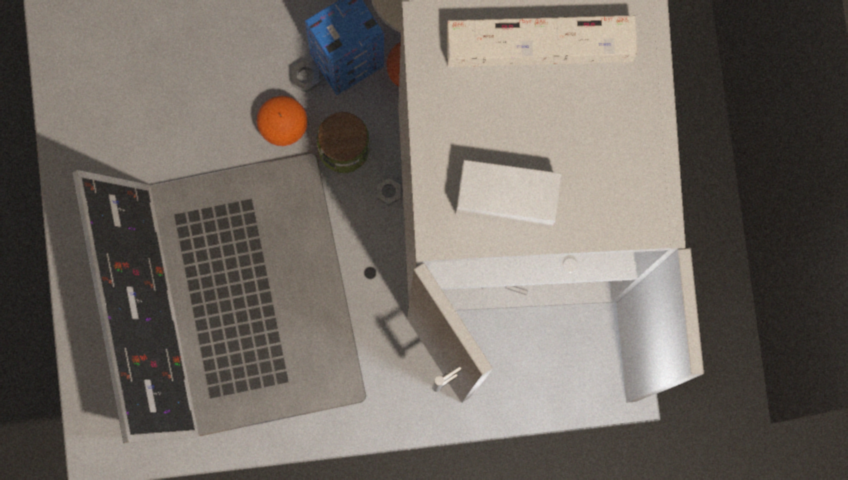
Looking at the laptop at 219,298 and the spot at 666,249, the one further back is the laptop at 219,298.
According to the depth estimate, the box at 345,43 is 261 centimeters from the camera.
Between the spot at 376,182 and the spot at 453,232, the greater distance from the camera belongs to the spot at 376,182.
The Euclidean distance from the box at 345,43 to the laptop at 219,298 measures 41 centimeters.
